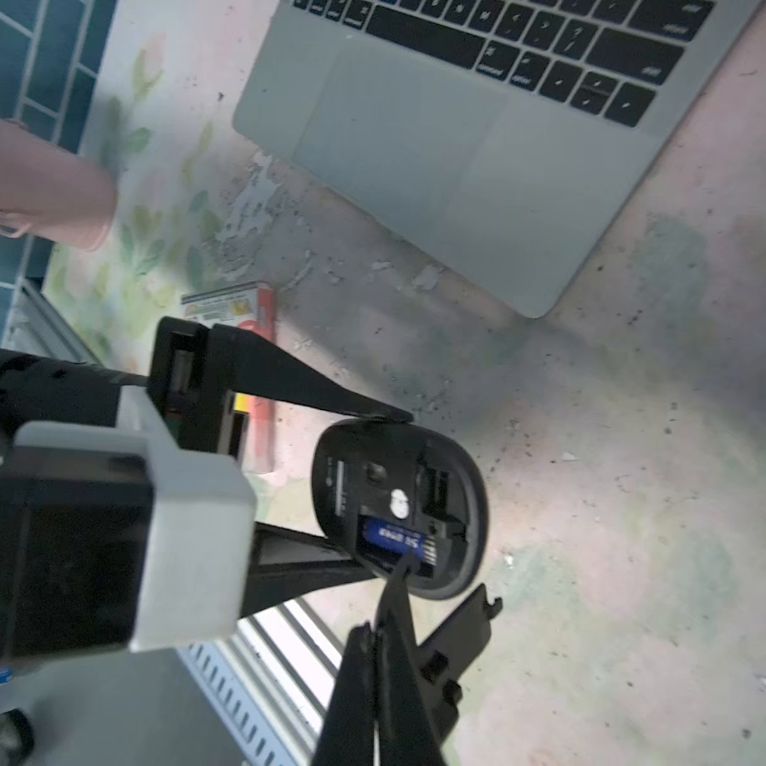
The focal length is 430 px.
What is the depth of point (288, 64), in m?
0.332
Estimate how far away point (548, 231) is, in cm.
23.1
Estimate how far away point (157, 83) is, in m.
0.441
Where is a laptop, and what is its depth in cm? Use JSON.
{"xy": [485, 118], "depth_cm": 24.7}
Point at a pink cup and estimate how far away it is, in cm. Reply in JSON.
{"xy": [38, 189], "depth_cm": 42.5}
